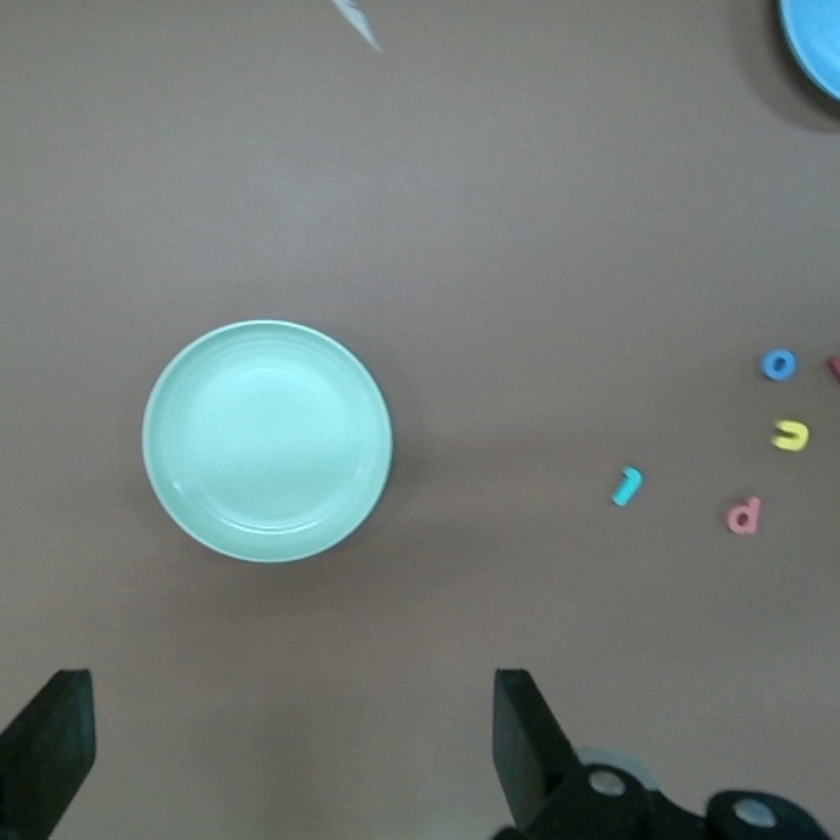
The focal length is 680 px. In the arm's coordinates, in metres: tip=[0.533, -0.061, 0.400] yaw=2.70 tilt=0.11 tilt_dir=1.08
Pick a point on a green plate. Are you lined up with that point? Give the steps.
Green plate: at (268, 424)
Spot straight below the gripper: (327, 408)
Gap right in the picture ≈ -0.049 m
Gap up in the picture ≈ -0.012 m
Picture right, in the arm's axes = (cos(yaw), sin(yaw)) = (cos(2.70), sin(2.70)) = (-0.904, 0.427)
Picture up, in the arm's axes = (-sin(yaw), cos(yaw)) = (-0.427, -0.904)
Move = gap right × picture right + gap up × picture up = -0.049 × (-0.904, 0.427) + (-0.012) × (-0.427, -0.904) = (0.049, -0.010) m
Goal = tip + move = (0.533, -0.061) + (0.049, -0.010) = (0.582, -0.071) m
Length of the move = √(0.049² + (-0.010)²) = 0.050 m
Lined up (within 0.02 m)? 0.050 ≥ 0.02, so no
